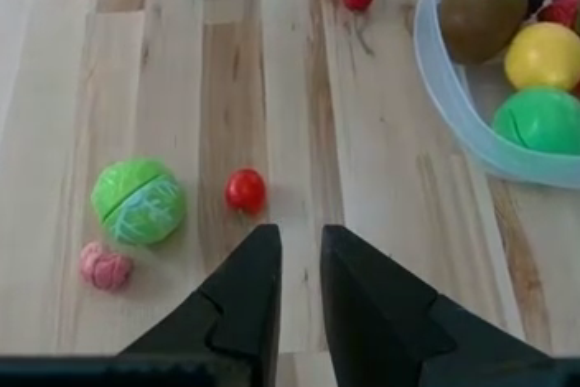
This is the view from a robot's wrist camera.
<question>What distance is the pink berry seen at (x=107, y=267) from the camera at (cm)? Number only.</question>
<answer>28.7</answer>
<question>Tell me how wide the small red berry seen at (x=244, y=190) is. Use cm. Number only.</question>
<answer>2.3</answer>
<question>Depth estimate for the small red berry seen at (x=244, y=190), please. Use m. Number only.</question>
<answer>0.301</answer>
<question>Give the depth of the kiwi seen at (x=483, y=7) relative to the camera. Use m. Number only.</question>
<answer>0.315</answer>
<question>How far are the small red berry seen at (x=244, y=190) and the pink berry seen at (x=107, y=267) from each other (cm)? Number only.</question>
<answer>8.5</answer>
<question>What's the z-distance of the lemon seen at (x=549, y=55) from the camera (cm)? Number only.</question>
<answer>30.8</answer>
